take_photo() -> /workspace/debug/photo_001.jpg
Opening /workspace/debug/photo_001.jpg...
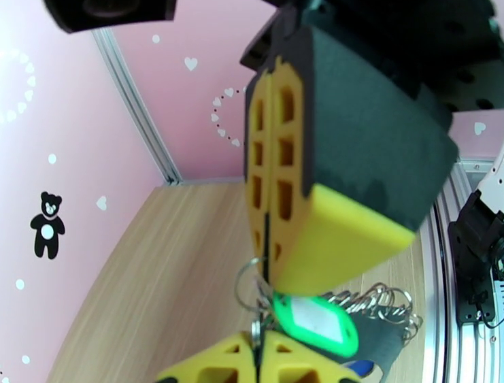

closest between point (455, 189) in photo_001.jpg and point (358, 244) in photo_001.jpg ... point (358, 244) in photo_001.jpg
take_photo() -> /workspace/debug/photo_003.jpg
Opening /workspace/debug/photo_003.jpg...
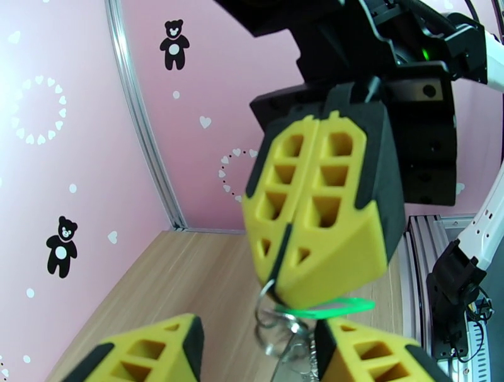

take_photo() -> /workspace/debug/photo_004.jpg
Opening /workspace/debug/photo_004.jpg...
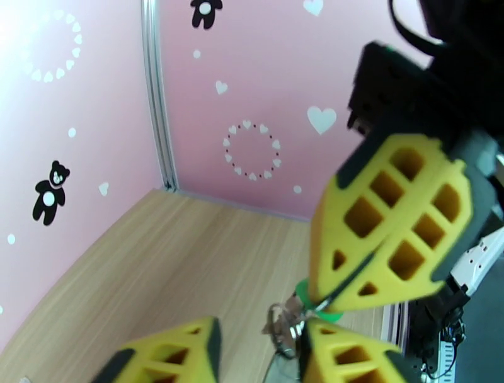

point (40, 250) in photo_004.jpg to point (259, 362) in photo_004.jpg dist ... 52.7 centimetres
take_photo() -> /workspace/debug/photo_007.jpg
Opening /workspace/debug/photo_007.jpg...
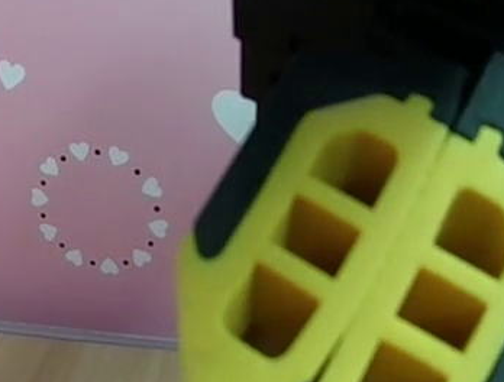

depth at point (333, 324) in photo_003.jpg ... 7.9 centimetres
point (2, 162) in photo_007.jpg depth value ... 69.2 centimetres
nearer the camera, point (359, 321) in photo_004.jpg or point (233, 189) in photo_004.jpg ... point (359, 321) in photo_004.jpg
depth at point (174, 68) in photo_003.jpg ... 63.5 centimetres
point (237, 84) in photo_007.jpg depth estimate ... 61.9 centimetres
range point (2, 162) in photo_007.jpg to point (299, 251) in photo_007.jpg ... 68.2 centimetres
